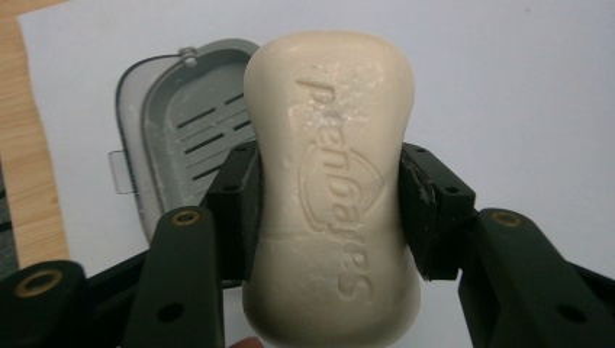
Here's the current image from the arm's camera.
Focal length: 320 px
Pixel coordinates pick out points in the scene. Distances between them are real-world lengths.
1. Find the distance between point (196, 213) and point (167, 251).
1.4 cm
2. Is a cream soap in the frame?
yes
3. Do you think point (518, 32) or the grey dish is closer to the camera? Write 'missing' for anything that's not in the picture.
the grey dish
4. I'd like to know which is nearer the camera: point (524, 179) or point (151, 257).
point (151, 257)
